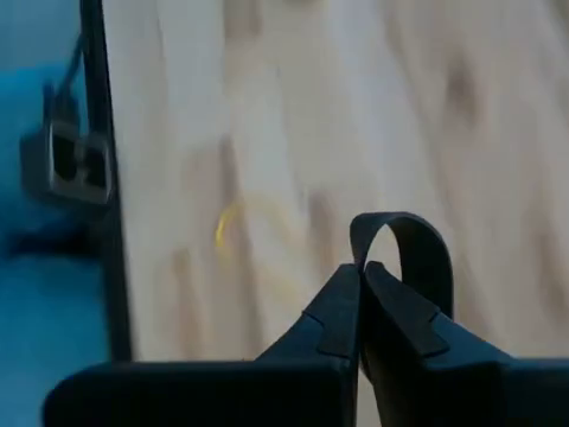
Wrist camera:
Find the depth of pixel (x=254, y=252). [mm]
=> 254 mm.
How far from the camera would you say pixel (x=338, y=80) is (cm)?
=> I'd estimate 25.5 cm.
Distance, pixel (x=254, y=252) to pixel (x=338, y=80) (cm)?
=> 12.7 cm or so.
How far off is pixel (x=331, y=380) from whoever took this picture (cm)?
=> Looks like 3.3 cm.
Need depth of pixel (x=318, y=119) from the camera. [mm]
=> Maybe 255 mm.
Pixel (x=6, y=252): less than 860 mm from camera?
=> yes
